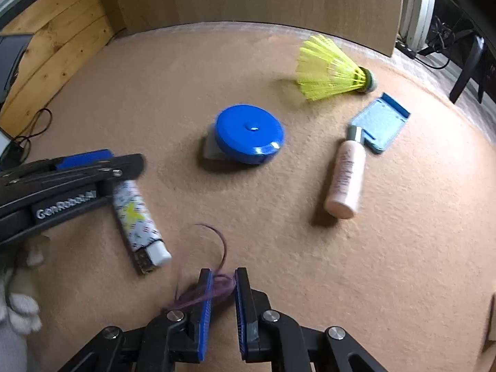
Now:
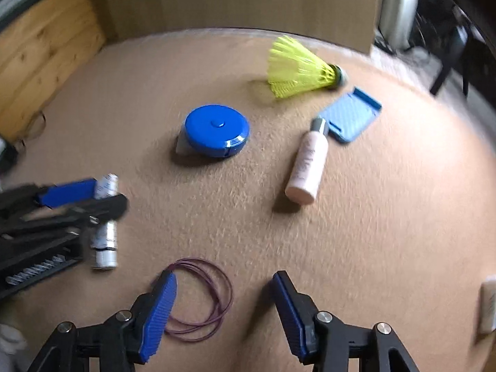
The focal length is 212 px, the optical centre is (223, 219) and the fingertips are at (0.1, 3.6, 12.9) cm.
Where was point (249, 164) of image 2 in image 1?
[285, 172]
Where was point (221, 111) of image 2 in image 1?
[254, 113]
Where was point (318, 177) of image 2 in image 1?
[357, 190]
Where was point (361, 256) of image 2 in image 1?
[393, 270]
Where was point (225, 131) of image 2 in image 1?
[260, 136]
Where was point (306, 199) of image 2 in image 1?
[347, 214]
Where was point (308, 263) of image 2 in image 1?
[345, 278]
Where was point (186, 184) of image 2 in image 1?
[217, 193]
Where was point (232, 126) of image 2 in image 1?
[267, 130]
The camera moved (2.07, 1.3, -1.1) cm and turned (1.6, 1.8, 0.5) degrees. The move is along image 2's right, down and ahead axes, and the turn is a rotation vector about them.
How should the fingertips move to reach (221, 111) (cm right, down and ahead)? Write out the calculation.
Same point in image 1: (254, 113)
Lens distortion: too large to triangulate
Depth ~ 16.5 cm
Right of the camera ~ -0.1 cm
Down from the camera ~ -9.2 cm
From the fingertips = (right, down, depth) - fingertips = (-0.1, -9.2, 16.5) - (0.1, 3.6, 12.9) = (-0.2, -12.8, 3.6) cm
Between the fingers? no
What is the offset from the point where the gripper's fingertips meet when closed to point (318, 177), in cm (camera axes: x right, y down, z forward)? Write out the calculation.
Same point in image 1: (357, 190)
Lens distortion: too large to triangulate
Depth ~ 13.3 cm
Right of the camera ~ 6.6 cm
Down from the camera ~ -2.9 cm
From the fingertips = (right, down, depth) - fingertips = (6.6, -2.9, 13.3) - (0.1, 3.6, 12.9) = (6.5, -6.5, 0.4) cm
Between the fingers? no
